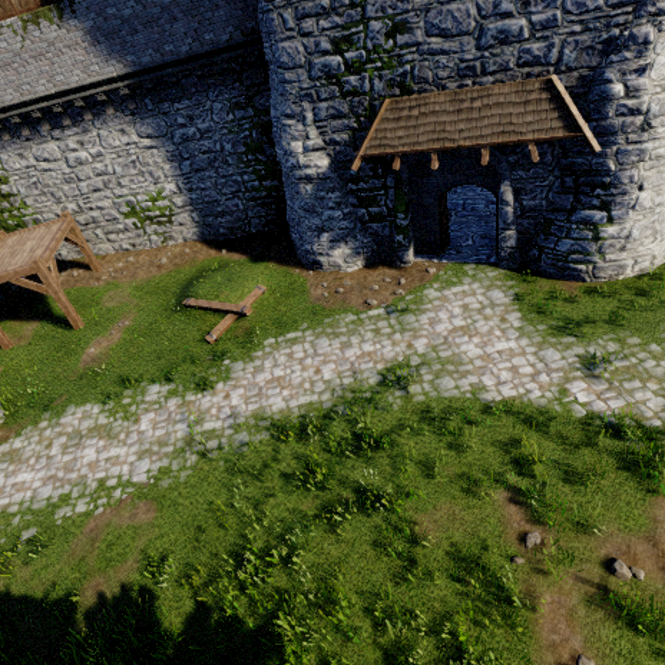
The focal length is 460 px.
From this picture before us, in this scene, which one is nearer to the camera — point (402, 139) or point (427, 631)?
point (427, 631)

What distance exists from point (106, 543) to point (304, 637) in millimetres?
5122

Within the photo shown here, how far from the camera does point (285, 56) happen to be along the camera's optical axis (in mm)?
12887

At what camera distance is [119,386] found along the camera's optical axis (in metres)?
14.5

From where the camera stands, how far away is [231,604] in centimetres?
946

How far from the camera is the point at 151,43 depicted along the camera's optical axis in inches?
562

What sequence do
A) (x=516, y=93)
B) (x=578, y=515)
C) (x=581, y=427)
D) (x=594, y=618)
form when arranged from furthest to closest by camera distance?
(x=516, y=93)
(x=581, y=427)
(x=578, y=515)
(x=594, y=618)

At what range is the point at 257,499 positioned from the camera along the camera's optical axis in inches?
429

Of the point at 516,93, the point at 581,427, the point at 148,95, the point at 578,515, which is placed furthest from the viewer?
the point at 148,95

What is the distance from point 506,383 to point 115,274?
1630 centimetres

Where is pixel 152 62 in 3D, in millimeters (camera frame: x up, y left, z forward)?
(9536, 6342, 14664)

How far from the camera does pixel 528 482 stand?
1033cm

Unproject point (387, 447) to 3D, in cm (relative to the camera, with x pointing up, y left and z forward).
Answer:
(-263, -122, 1131)

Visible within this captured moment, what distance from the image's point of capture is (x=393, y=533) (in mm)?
9799

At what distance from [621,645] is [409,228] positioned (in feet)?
37.7

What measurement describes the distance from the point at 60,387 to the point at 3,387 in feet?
8.03

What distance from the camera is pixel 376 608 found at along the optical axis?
907cm

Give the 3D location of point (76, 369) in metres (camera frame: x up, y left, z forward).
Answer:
(-1.27, 9.11, 15.58)

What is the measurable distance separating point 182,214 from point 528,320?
14217mm

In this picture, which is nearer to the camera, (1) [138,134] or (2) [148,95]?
(2) [148,95]

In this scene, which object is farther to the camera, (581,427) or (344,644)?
(581,427)

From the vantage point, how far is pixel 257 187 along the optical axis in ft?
60.2

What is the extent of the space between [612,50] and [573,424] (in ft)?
28.7
